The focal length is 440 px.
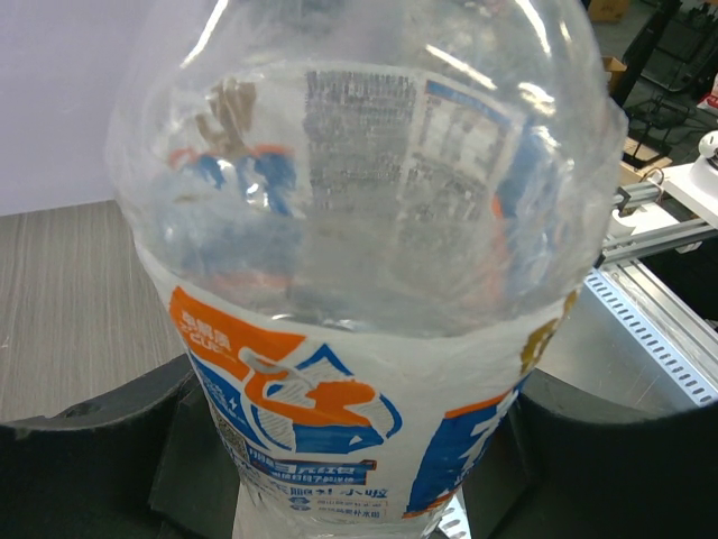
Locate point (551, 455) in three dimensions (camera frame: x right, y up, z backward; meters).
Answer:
(0.029, -0.028, -0.066)

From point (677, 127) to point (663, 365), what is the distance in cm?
285.7

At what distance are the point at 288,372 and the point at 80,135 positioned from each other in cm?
75.7

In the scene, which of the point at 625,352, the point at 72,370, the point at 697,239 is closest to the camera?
the point at 72,370

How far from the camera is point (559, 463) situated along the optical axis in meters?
0.064

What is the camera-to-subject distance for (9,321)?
1.723ft

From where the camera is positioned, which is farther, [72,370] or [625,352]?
[625,352]

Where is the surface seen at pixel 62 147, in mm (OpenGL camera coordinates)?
(-444, 185, -648)

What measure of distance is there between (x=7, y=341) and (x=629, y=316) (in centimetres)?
81.0

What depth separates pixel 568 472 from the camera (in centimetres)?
6.1

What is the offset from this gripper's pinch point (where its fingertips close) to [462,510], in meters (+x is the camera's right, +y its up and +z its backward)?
(0.104, -0.216, -0.281)

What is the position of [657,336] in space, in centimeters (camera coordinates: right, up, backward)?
(41.6, -9.0, -60.8)

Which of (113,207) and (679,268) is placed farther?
(679,268)

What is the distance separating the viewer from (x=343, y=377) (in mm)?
44

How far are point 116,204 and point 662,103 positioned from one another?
335.1cm

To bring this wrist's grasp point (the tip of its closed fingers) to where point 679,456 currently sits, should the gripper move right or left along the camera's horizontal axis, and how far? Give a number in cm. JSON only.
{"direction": "right", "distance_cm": 3.6}

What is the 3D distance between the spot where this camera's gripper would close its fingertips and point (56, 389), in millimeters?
473

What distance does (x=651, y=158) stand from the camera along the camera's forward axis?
7.933 feet

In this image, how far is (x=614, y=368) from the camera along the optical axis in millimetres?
568

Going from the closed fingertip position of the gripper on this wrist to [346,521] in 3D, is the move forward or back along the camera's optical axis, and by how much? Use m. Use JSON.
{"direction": "back", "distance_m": 0.084}

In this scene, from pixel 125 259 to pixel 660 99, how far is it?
343.8cm

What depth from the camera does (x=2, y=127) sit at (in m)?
0.602

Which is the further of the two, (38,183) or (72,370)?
(38,183)

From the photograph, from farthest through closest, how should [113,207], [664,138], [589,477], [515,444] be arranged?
[664,138] → [113,207] → [515,444] → [589,477]

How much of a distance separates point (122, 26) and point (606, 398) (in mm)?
781

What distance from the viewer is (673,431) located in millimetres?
44

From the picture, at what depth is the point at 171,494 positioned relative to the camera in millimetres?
77
